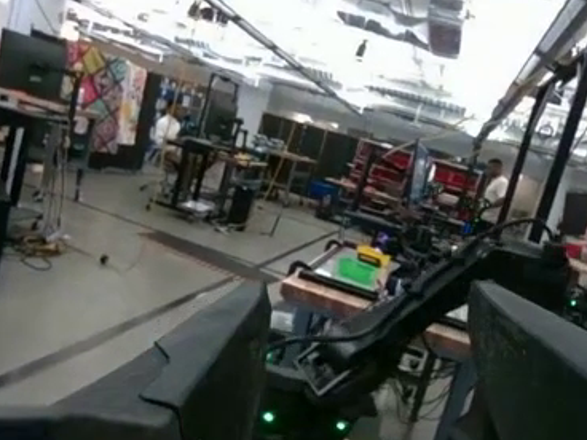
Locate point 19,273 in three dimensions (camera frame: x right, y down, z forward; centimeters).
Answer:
(-184.8, 36.2, 361.2)

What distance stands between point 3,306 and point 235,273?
2.062 meters

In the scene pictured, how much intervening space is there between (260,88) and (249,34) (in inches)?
25.29

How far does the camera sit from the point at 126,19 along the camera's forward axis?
19.607ft

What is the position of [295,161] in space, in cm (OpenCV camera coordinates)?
(3.7, -68.1, 606.5)

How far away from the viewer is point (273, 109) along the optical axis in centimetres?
620.8

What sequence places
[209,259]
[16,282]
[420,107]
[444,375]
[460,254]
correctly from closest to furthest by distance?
[460,254] → [444,375] → [16,282] → [209,259] → [420,107]

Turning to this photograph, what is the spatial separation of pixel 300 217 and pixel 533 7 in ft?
11.470

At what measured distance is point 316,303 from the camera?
5.826ft

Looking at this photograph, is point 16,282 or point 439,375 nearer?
point 439,375

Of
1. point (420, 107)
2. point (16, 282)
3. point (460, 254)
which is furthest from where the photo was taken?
point (420, 107)

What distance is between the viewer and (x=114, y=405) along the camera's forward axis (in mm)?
60

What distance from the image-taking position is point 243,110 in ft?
20.635

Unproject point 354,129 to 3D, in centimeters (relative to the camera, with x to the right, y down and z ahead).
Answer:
(72.3, -105.1, 599.7)

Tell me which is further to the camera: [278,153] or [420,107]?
[278,153]

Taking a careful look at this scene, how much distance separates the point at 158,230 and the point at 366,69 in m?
2.859

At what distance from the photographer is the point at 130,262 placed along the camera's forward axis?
4.377 metres

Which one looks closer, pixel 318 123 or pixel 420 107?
pixel 420 107

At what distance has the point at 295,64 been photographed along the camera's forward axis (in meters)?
5.850

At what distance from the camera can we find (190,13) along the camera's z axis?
19.352 ft

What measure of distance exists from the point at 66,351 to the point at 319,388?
2616 mm

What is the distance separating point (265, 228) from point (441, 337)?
4.892m

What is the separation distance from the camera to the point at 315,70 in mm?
5887
